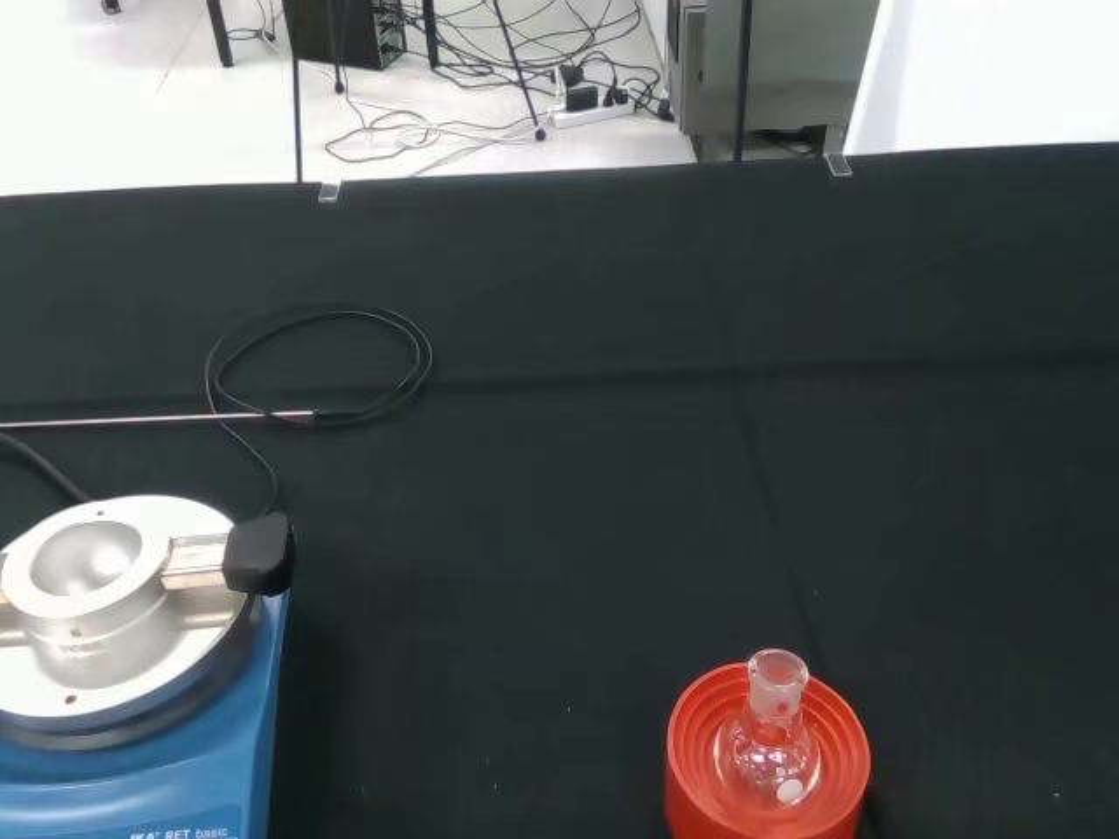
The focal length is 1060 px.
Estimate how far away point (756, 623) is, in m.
0.624
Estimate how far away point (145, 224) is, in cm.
98.2
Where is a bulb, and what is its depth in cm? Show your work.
Pixel: (766, 752)
Endpoints: (721, 729), (806, 729)
Size in pixels = 806 - 721 = 85 px
Actual size ≈ 4.0 cm
Depth = focal length · actual size / size in pixels = 1060 · 4.0 / 85 = 49.9 cm
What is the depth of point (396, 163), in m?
2.524
